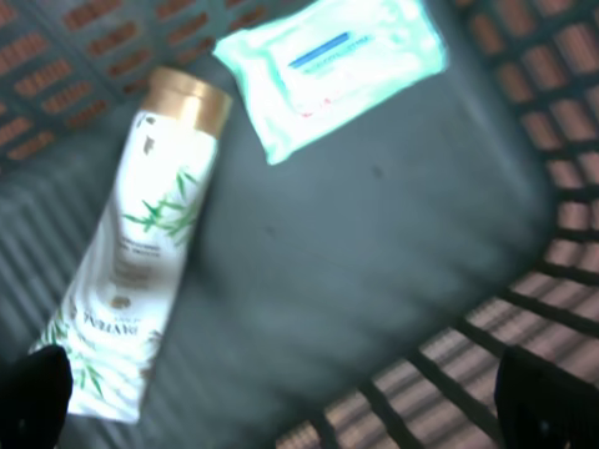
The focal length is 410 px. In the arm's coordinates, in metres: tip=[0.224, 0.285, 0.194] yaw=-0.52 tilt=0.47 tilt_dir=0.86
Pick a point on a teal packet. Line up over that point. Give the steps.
Teal packet: at (318, 64)
Spot straight below the gripper: (250, 278)
Gap right in the image ≈ 0.039 m
Gap up in the image ≈ 0.134 m
Image right, in the arm's axes = (cos(yaw), sin(yaw)) = (cos(-0.52), sin(-0.52)) = (0.868, -0.497)
Image up, in the arm's axes = (-sin(yaw), cos(yaw)) = (0.497, 0.868)
Move = gap right * image right + gap up * image up = 0.039 * (0.868, -0.497) + 0.134 * (0.497, 0.868) = (0.100, 0.097) m
Goal = tip + move = (0.224, 0.285) + (0.100, 0.097) = (0.324, 0.382) m
Distance to move = sqrt(0.100^2 + 0.097^2) = 0.139 m
Lined up to begin with (within 0.02 m)? 0.139 >= 0.02, so no
